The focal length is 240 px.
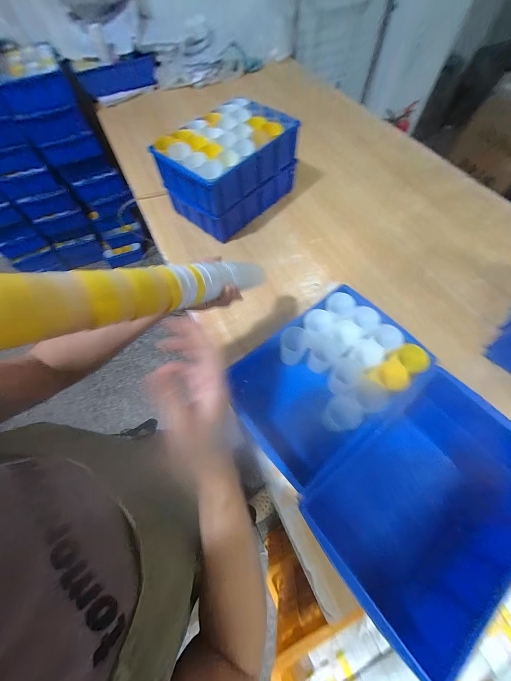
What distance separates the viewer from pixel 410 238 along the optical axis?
0.785 m

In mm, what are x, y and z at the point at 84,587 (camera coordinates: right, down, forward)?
(-123, 178, 173)

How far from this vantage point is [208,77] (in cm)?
119.9

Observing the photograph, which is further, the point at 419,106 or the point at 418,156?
the point at 419,106

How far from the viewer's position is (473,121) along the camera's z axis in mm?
1659

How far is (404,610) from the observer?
0.404 metres

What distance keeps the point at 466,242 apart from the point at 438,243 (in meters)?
0.081

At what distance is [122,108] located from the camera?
3.864 feet

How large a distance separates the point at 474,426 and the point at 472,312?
0.363 m

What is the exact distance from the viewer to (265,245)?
0.782 metres

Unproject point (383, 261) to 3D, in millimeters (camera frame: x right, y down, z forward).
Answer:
(402, -247, 752)

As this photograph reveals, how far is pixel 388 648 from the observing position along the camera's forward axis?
18.70 inches

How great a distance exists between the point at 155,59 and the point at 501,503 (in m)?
2.007

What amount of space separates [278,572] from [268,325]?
74.6cm

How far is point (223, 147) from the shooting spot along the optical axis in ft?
2.193

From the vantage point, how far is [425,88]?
1.544 metres

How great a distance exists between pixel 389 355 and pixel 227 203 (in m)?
0.588

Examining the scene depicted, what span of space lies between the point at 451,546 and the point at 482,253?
799mm

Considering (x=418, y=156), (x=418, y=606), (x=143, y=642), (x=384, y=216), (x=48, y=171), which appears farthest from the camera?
(x=48, y=171)

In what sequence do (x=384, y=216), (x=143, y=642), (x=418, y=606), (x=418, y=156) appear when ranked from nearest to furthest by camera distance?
1. (x=143, y=642)
2. (x=418, y=606)
3. (x=384, y=216)
4. (x=418, y=156)

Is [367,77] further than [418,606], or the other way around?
[367,77]

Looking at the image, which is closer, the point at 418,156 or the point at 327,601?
the point at 327,601

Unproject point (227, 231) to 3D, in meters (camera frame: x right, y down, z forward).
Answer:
(-0.092, -0.358, 0.789)
